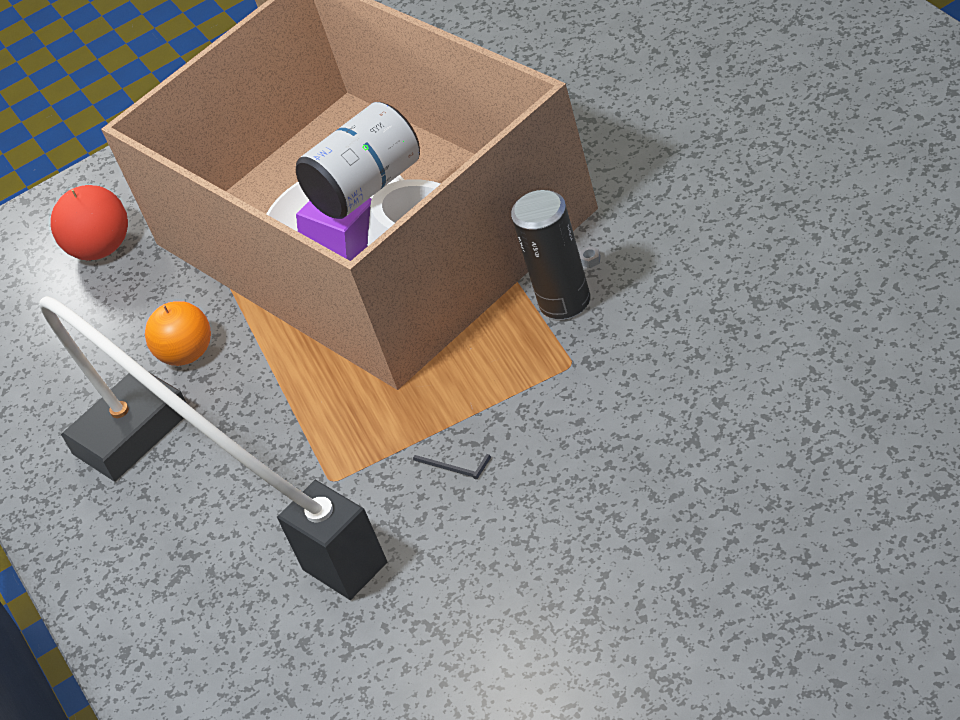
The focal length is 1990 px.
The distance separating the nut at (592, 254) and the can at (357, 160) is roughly 0.26 metres.
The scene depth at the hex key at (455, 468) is 1.87 metres.
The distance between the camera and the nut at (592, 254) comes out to 2.03 metres.
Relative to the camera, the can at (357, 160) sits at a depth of 1.96 metres.
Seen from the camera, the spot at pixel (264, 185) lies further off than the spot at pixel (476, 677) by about 0.52 metres.
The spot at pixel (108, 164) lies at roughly 2.33 metres from the camera.
